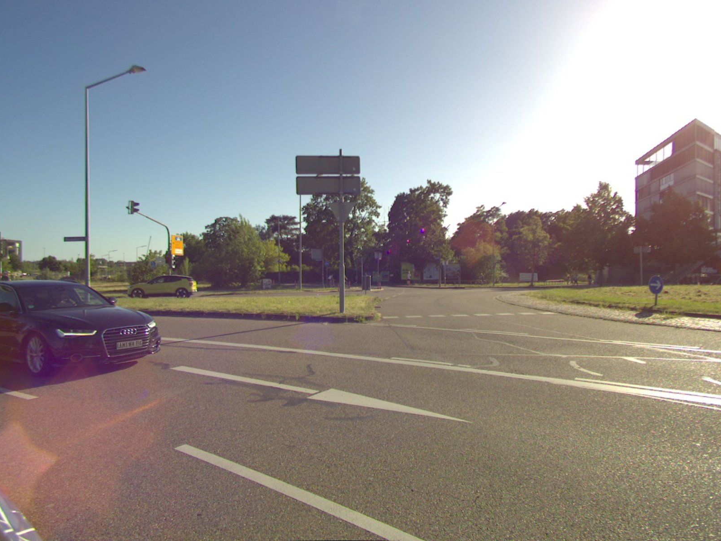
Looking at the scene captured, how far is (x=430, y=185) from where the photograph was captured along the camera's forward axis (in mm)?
69613

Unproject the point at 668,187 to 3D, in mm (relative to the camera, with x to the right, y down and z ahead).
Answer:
(39611, -10405, 59286)

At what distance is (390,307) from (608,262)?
49186 millimetres

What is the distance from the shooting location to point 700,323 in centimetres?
1091

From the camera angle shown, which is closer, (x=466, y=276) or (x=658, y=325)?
(x=658, y=325)

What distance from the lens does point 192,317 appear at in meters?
14.9

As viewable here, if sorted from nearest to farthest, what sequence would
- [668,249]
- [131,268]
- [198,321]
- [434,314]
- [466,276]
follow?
[198,321] < [434,314] < [131,268] < [668,249] < [466,276]

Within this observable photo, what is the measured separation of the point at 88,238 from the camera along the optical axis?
1959 centimetres

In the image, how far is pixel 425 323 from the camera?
40.7 feet

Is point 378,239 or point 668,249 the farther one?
point 378,239

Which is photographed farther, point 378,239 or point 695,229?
point 378,239

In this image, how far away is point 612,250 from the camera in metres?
56.8

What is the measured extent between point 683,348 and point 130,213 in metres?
28.6

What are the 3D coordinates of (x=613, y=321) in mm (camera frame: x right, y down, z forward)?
(6727, 1320, 12221)

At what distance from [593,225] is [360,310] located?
51.5m

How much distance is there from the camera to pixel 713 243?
57.1m

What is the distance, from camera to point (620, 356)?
24.1 ft

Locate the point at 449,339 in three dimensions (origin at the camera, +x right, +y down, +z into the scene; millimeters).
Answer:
(1833, 1397, 9390)

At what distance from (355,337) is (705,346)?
20.8 ft

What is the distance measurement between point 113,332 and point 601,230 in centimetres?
6404

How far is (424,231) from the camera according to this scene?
6793 centimetres

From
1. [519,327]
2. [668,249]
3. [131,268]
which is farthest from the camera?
[668,249]

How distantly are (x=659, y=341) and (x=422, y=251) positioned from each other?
61.1 meters
